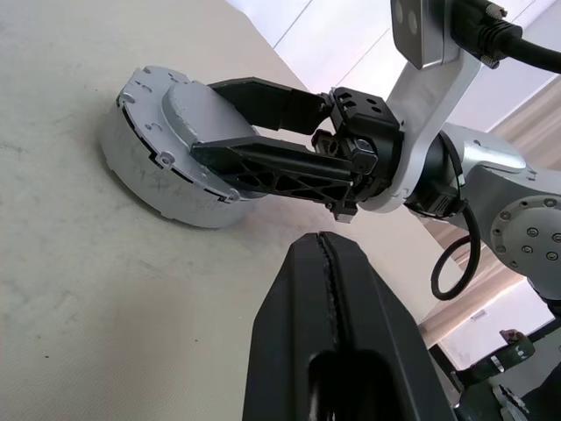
<question>closest to cam between point (x=113, y=402) and point (x=105, y=282)?</question>
<answer>point (x=113, y=402)</answer>
<question>How far is the motor housing from me, looking through this camera in meters? Round it. (Use "N/A" if it's out of view.)</question>
<answer>0.16</answer>
<question>Camera-to-point (x=120, y=220) range in meters? Round it.</question>
<answer>0.15</answer>
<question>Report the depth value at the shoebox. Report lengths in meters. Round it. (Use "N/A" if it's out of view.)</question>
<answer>N/A</answer>
